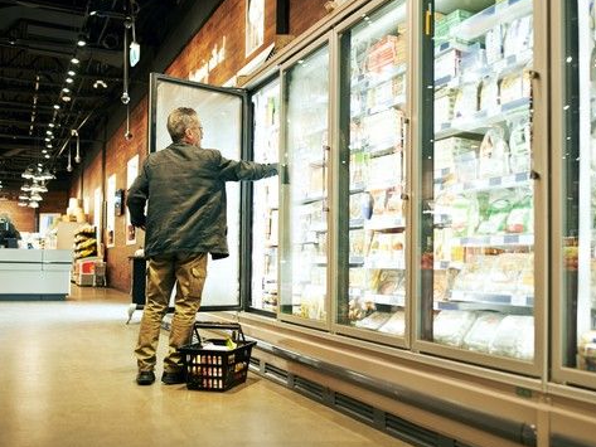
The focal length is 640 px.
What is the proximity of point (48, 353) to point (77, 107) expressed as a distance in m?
14.0

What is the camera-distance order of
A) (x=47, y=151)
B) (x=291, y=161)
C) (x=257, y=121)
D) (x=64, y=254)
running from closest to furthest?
(x=291, y=161) → (x=257, y=121) → (x=64, y=254) → (x=47, y=151)

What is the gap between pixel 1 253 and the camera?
41.3 feet

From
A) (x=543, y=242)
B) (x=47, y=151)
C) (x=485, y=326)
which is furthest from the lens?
(x=47, y=151)

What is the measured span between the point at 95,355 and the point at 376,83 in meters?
3.46

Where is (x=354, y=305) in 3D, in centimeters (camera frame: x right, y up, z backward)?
(34, -49, -377)

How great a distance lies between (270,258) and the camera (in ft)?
17.6

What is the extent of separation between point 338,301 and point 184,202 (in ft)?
4.22

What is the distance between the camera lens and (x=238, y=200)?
217 inches

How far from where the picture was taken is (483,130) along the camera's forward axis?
3.27m

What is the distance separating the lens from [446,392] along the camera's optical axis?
2607 millimetres

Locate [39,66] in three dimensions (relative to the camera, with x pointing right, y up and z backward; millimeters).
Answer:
(-6112, 3734, -15520)

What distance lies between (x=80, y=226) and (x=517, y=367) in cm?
1845

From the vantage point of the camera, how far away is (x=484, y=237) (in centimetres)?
278

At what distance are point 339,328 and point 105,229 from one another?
1602cm

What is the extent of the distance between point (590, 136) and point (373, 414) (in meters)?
1.71

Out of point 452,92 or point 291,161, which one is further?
point 291,161

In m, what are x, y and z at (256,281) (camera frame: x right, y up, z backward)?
(-0.35, -0.49, -5.37)

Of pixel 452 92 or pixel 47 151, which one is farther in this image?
pixel 47 151

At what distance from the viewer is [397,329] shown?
11.3 feet

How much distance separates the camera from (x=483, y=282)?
2.95 m

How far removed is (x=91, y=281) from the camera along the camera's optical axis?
61.0 feet

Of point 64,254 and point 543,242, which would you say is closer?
point 543,242
